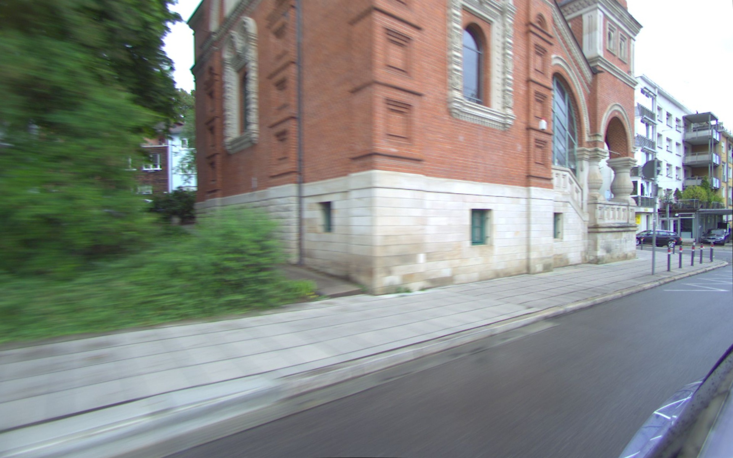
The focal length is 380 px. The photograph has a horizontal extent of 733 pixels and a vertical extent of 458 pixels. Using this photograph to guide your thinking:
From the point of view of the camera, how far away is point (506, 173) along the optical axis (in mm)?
11142

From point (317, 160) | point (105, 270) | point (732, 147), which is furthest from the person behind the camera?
point (732, 147)

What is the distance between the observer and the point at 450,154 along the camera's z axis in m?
9.56

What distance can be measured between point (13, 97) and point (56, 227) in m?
2.44

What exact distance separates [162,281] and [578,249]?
46.9 feet

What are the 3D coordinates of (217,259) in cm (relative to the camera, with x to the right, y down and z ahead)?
(-227, 53, 595)

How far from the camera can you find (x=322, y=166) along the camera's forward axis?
31.8ft

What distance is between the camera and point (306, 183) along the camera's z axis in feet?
33.5

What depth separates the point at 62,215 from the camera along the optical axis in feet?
17.5

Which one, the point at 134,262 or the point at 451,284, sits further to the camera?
the point at 451,284

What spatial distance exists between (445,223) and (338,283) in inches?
121

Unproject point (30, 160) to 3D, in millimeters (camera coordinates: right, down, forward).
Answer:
(-4868, -910, 5572)

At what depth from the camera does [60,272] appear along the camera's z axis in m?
5.37

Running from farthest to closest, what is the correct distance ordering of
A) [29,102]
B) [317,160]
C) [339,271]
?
[317,160] > [339,271] > [29,102]

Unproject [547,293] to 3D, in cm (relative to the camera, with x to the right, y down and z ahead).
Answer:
(409, 147, 834)

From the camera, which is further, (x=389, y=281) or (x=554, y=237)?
(x=554, y=237)

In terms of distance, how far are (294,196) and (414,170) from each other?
11.9 ft

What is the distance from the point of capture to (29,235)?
17.5 ft

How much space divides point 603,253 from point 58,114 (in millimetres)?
17262

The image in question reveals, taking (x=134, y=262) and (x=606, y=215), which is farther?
(x=606, y=215)

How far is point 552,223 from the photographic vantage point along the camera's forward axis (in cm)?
1254

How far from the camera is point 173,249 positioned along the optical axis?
6.42 metres

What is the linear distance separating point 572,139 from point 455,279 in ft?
31.6
